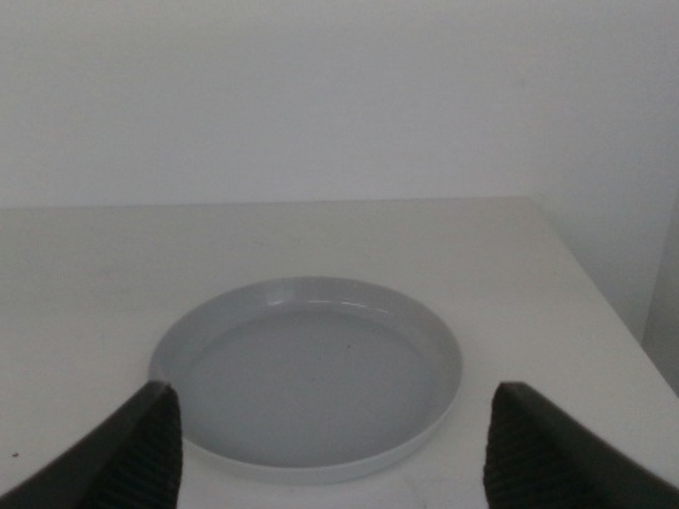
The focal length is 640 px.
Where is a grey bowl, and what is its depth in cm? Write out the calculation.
Position in the image: (310, 369)
Opposite edges: (150, 364), (456, 393)
Apparent size = √((456 - 150)² + (393 - 364)²) = 307 px
Physical size ≈ 18.0 cm
Depth = focal length · physical size / apparent size = 640 · 18.0 / 307 = 37.5 cm
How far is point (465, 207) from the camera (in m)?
0.632
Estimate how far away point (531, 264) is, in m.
0.520
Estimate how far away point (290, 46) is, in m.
0.589
